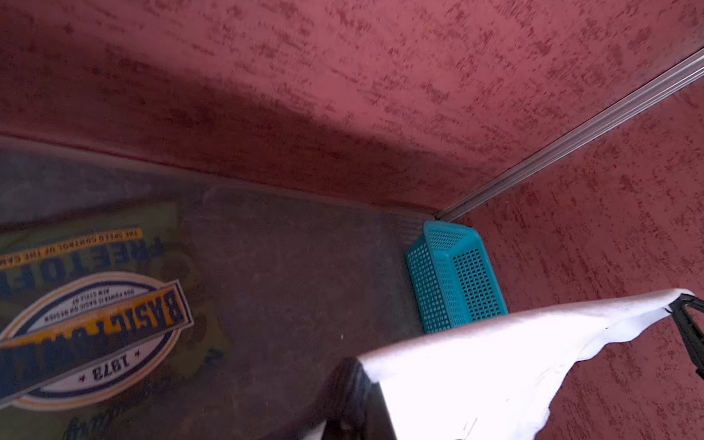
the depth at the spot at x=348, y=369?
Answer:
9.0 centimeters
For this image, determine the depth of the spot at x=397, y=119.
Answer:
53.6 centimeters
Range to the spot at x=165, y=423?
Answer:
36.1 centimeters
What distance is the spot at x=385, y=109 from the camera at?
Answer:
50.7 centimeters
